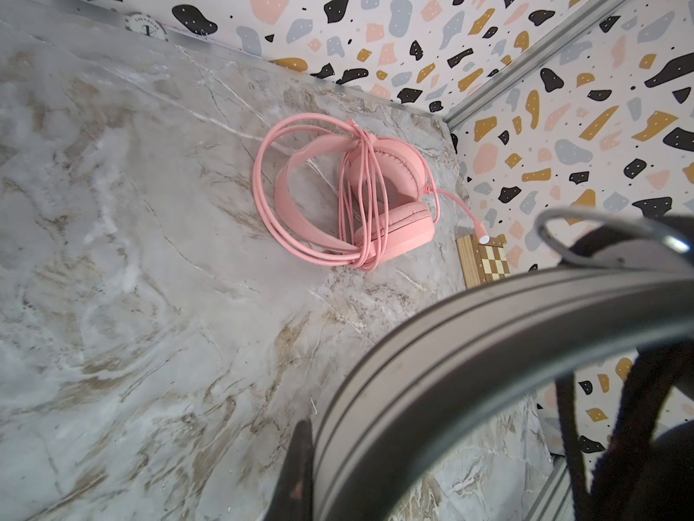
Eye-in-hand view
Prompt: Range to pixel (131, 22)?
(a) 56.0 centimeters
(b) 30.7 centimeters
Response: b

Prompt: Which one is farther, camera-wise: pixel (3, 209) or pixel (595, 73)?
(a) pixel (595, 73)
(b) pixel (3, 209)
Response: a

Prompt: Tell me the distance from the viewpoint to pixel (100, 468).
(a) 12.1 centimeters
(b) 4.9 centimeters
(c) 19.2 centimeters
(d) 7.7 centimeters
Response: c

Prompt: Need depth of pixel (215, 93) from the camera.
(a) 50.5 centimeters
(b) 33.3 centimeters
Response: b

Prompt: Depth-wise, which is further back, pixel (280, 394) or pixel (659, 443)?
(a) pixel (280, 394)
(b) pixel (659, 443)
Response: a

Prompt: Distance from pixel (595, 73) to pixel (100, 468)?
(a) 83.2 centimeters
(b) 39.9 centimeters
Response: a

